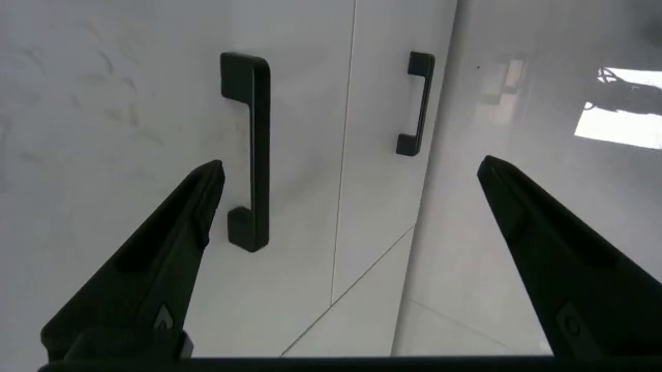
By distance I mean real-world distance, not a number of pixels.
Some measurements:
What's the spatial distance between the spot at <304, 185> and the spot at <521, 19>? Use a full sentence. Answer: The distance separating the spot at <304, 185> and the spot at <521, 19> is roughly 39 centimetres.
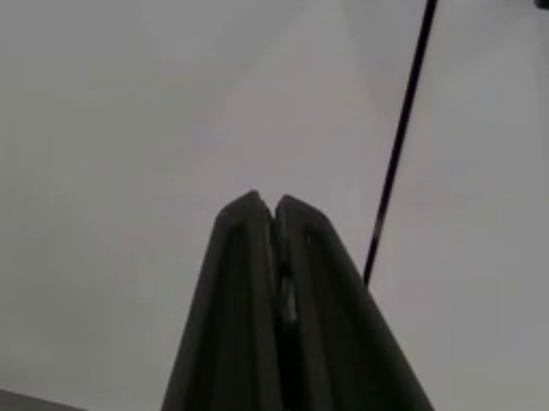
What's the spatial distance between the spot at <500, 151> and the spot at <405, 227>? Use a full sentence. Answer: The distance separating the spot at <500, 151> and the spot at <405, 227> is roughly 7 centimetres.
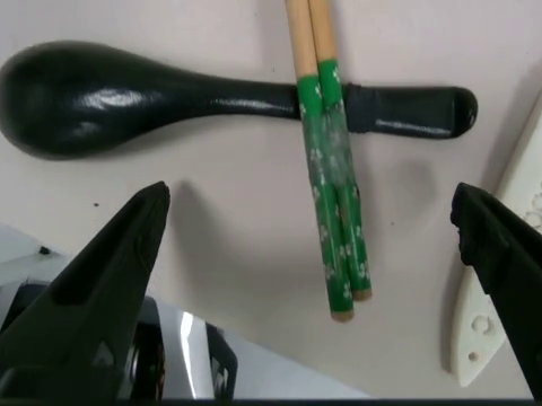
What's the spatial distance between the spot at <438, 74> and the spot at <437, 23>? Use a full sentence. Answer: The distance separating the spot at <438, 74> and the spot at <437, 23> is roughly 2 centimetres.
